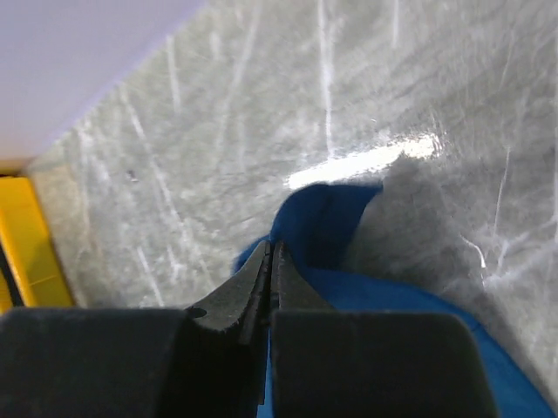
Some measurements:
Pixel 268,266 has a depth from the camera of 11.6 cm.
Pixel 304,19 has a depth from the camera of 20.3 cm.
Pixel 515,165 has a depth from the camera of 15.9 cm.
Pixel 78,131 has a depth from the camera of 41.4 cm.
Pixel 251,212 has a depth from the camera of 27.1 cm.
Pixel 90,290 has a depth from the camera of 52.3 cm.
